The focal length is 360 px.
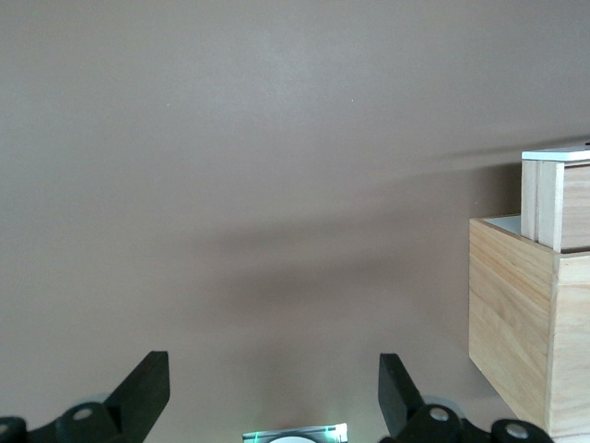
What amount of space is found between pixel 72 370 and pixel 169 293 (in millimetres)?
230

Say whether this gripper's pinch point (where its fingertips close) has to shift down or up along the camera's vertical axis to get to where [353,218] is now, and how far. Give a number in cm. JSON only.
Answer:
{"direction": "up", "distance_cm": 7.4}

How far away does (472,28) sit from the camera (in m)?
0.50

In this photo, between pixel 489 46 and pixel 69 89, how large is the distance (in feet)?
2.00

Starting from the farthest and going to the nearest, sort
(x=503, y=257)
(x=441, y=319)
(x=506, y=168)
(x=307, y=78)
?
(x=441, y=319), (x=506, y=168), (x=307, y=78), (x=503, y=257)

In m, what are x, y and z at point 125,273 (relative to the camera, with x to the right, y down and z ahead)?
(-0.279, 0.078, 0.578)

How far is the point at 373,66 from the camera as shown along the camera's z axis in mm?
514

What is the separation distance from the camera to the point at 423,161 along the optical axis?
0.55 meters

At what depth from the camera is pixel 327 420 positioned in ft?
2.13

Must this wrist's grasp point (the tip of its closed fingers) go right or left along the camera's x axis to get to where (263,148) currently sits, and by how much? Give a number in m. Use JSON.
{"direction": "left", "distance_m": 0.042}

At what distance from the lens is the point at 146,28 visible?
0.49 meters

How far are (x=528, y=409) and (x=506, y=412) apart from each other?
10.09 inches

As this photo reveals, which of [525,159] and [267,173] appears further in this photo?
[267,173]

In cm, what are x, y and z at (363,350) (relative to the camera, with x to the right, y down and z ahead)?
(11.4, 21.6, 61.8)

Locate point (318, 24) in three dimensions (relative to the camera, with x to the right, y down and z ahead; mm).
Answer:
(29, -282, 499)

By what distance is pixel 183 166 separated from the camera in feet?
1.78

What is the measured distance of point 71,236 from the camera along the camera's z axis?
1.845 feet

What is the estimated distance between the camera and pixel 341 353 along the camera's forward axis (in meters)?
0.62

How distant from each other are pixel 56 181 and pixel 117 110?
148 mm

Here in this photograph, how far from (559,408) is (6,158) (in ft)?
2.66

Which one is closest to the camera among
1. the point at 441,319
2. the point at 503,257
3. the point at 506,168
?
the point at 503,257

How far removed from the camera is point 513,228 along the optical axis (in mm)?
500

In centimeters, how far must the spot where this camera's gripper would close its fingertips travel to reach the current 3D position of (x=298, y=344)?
47.0

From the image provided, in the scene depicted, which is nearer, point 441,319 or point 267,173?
point 267,173

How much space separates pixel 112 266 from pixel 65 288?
0.09 metres

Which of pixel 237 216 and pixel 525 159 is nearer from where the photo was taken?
pixel 525 159

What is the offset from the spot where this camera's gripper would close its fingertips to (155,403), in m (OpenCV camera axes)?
(-0.045, 0.007, -0.027)
